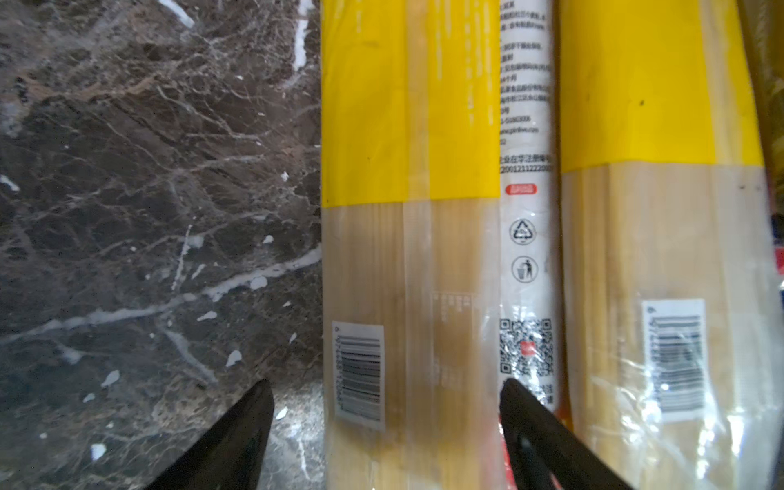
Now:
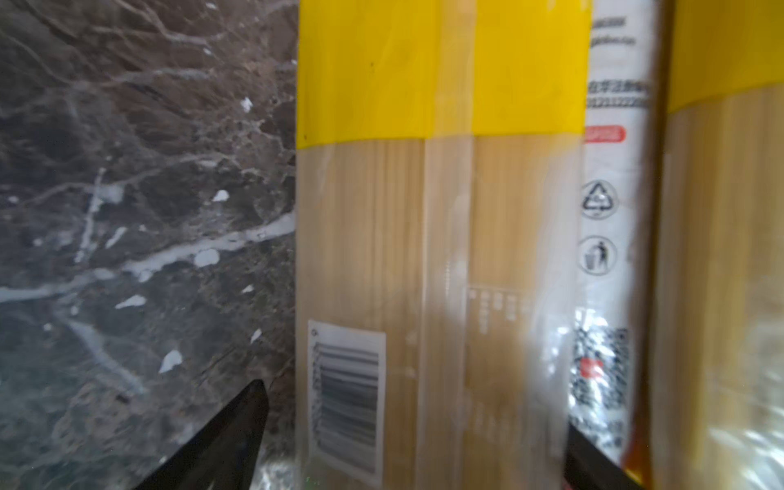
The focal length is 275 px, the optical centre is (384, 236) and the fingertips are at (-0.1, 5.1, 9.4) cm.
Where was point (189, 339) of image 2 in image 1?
[246, 342]
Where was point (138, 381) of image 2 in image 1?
[211, 373]
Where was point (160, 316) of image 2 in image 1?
[226, 326]
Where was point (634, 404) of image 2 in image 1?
[559, 372]
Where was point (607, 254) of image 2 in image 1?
[532, 268]
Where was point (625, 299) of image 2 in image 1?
[546, 298]
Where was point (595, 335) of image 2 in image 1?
[528, 324]
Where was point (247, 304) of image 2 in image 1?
[286, 315]
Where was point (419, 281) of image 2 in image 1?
[403, 290]
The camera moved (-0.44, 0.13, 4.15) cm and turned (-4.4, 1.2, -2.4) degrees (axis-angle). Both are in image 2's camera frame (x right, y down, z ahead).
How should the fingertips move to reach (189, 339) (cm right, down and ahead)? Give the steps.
Match in image 1: (246, 342)
Lens distortion: small
With the camera's turn undone = (246, 342) rotated by (4.4, -1.2, 2.4) degrees = (238, 314)
Shift in x = 238 - 189 = 49 px
Pixels from centre = 238 - 384 = -146 px
Depth = (focal length * move right - pixels from centre * move ahead) / shift = (275 * (-0.44) - (-146) * 4.15) / 49 = (-121 - (-605.9)) / 49 = 484.9 / 49 = 9.9 cm
Right of the camera: about -7.0 cm
Down from the camera: about 3.5 cm
From the fingertips = (right, down, depth) - fingertips = (-7.0, 3.5, 9.9) - (-0.1, 5.1, 9.4) = (-6.9, -1.6, 0.5) cm
Is that point where the fingertips would close? no
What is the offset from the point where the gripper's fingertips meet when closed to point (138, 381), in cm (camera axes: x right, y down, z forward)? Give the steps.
Match in image 1: (211, 373)
Lens distortion: small
With the camera's turn undone = (211, 373) rotated by (4.4, -1.2, 2.4) degrees = (204, 342)
Shift in x = 204 - 138 = 66 px
Pixels from centre = 204 - 384 = -180 px
Depth = (focal length * move right - pixels from centre * move ahead) / shift = (275 * (-0.44) - (-180) * 4.15) / 66 = (-121 - (-747)) / 66 = 626 / 66 = 9.5 cm
Right of the camera: about -8.5 cm
Down from the camera: about 4.7 cm
From the fingertips = (right, down, depth) - fingertips = (-8.5, 4.7, 9.5) - (-0.1, 5.1, 9.4) = (-8.4, -0.4, 0.1) cm
Is that point where the fingertips would close? no
